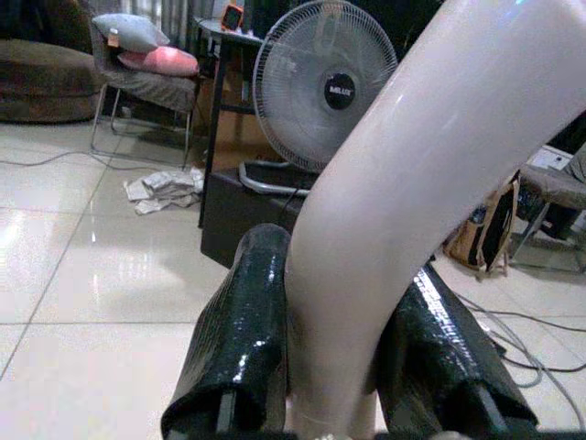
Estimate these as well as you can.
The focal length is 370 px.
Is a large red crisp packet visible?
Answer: no
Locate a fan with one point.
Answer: column 326, row 91
